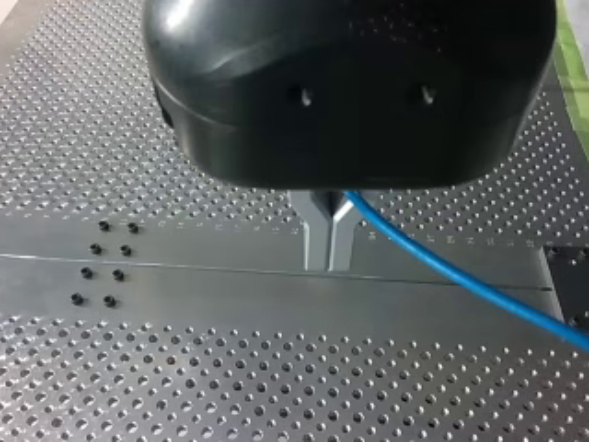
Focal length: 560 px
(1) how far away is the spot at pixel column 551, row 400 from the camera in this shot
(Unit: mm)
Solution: It's about 464 millimetres away.
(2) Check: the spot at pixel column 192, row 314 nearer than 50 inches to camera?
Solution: yes
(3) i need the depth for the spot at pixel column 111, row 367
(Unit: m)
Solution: It's about 0.470 metres away.
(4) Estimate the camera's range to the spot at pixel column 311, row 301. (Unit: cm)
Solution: Approximately 52.0 centimetres.
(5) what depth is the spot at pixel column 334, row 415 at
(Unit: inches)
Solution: Roughly 17.6 inches.
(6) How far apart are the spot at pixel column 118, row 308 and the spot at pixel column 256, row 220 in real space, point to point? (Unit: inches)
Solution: I get 6.5 inches.
